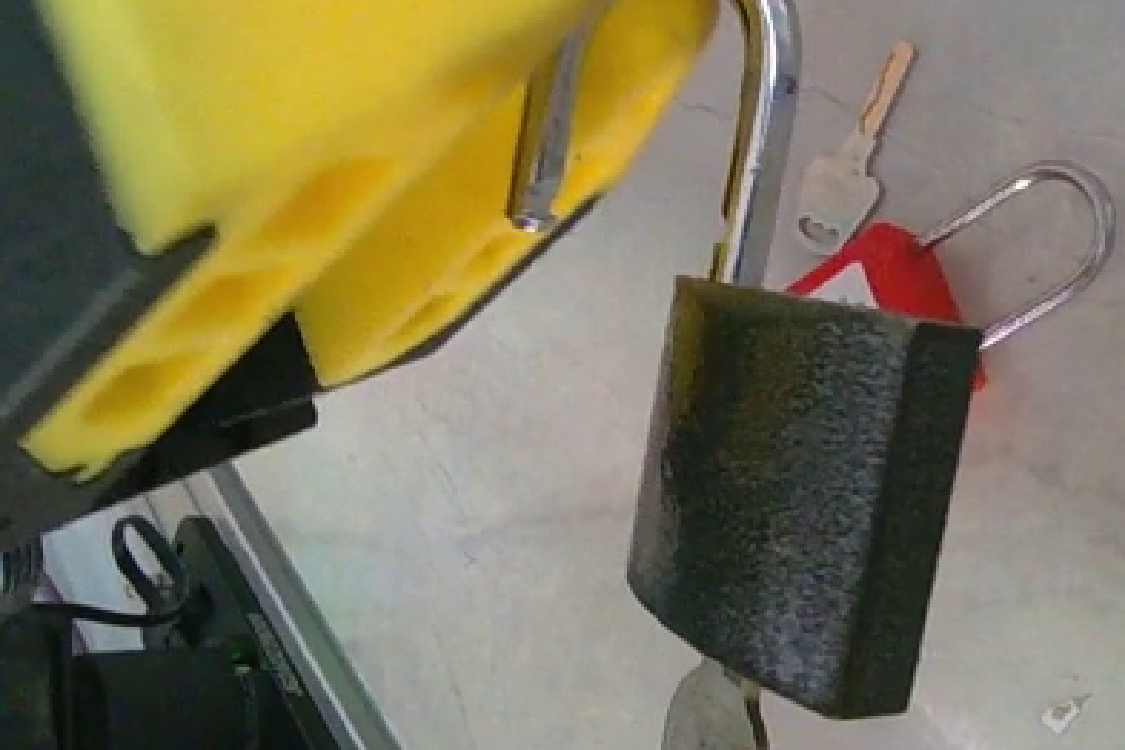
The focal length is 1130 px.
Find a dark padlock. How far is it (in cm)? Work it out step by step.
Pixel: (811, 419)
Endpoints: (761, 683), (830, 306)
Size in pixels = √((830 - 761)² + (683 - 306)²) = 383 px
True size ≈ 2.7 cm
Distance = focal length × true size / size in pixels = 1130 × 2.7 / 383 = 8.0 cm
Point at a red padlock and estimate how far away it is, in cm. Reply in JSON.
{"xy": [885, 267], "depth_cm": 23.8}
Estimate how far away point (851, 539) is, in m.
0.075
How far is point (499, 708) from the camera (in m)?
0.341
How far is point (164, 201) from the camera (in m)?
0.065
